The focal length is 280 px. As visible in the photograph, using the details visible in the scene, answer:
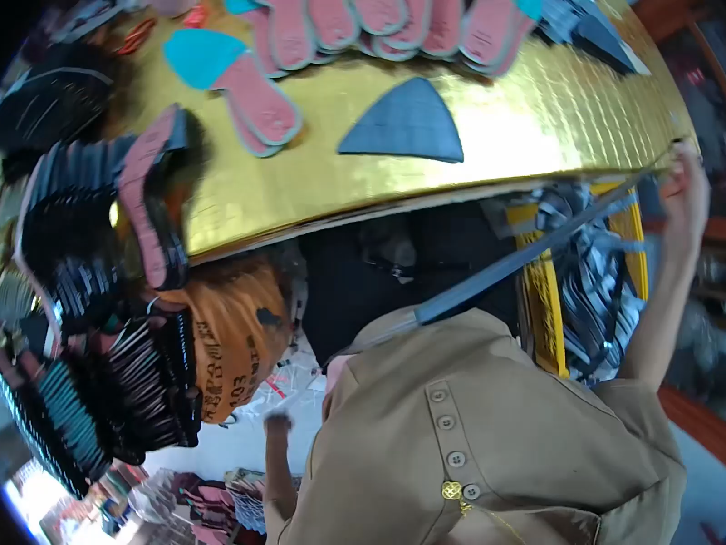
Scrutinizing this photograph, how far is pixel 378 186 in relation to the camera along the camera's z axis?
29.4cm

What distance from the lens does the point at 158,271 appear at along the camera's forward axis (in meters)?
0.296

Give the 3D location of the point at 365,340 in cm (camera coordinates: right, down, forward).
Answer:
(0.3, 9.9, 40.3)

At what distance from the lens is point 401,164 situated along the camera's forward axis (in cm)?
28.6

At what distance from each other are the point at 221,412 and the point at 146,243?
483 millimetres

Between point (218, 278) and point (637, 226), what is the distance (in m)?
1.031

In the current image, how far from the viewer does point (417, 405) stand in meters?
0.195

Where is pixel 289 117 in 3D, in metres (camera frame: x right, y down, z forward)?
(-0.082, -0.169, 0.266)

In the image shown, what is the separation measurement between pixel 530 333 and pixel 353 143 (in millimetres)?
558

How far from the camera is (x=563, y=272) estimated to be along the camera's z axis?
48.6 cm

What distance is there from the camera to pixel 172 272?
12.15 inches

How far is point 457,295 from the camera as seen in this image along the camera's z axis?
32.0 cm

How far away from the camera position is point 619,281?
0.452 m

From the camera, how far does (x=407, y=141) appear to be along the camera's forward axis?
27.4 centimetres

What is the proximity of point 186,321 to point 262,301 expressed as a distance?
0.270 m

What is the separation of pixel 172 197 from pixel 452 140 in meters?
0.351

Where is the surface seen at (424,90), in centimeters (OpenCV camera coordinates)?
(6.7, -20.8, 26.5)
